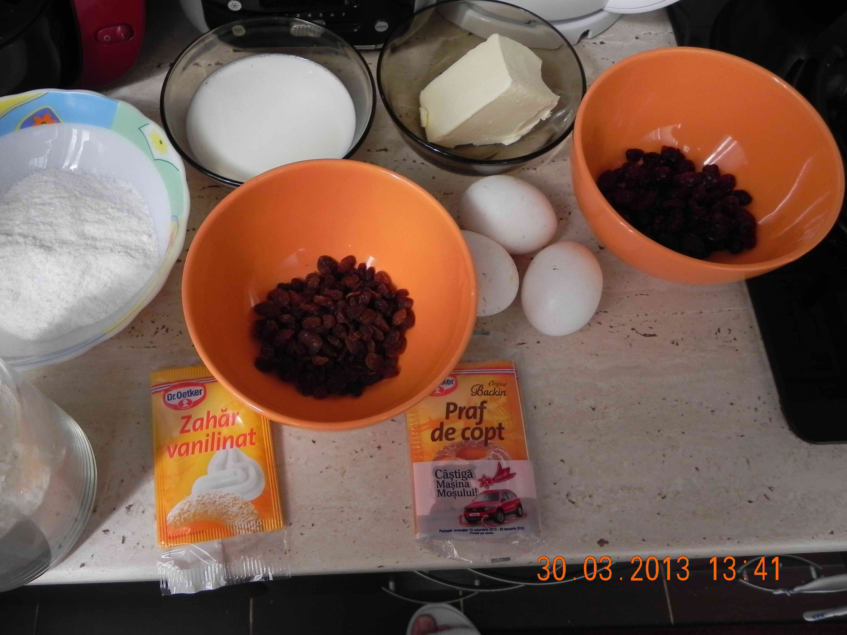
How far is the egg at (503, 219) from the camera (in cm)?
45.3
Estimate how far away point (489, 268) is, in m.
0.412
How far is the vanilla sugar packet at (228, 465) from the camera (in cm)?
40.2
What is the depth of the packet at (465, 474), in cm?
40.8
